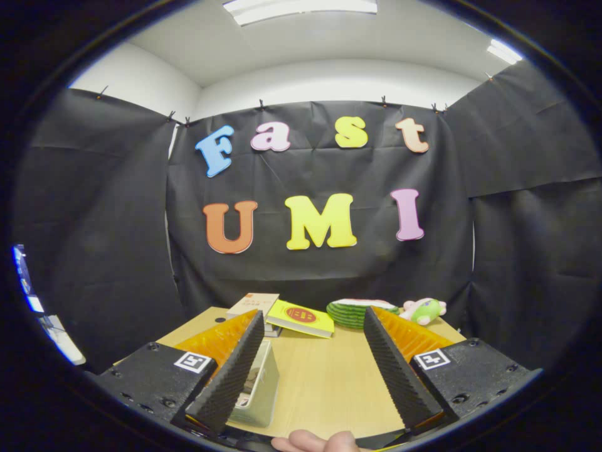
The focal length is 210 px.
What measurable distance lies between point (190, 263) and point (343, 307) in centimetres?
91.9

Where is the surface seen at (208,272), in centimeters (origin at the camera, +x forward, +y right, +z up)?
(109.7, -54.8, -30.8)

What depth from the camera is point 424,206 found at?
99.0 cm

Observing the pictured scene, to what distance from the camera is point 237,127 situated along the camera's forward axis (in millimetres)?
1162

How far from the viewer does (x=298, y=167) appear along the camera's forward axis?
1.09 metres

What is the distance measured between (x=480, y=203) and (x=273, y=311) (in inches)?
48.72

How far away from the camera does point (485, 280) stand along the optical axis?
746 millimetres

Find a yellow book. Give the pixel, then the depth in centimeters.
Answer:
(301, 318), 73.8 centimeters

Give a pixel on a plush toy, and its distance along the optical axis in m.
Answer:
(423, 309), 0.628 m

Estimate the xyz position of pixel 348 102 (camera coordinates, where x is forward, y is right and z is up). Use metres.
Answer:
(1.087, 0.296, 0.929)

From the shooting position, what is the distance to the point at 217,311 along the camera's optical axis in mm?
969

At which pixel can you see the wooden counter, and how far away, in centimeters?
(330,383), 39.2 centimeters

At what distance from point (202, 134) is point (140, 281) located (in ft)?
3.78

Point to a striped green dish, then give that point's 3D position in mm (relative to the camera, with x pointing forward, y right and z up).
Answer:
(351, 312), at (718, 194, -388)

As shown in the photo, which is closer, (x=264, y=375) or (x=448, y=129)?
(x=264, y=375)

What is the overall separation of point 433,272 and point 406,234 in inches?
12.35

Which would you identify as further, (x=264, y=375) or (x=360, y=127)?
(x=360, y=127)

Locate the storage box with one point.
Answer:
[260,386]

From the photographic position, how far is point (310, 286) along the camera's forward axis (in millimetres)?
1038

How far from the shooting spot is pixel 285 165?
1103 mm

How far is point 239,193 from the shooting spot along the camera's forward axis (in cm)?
112.3
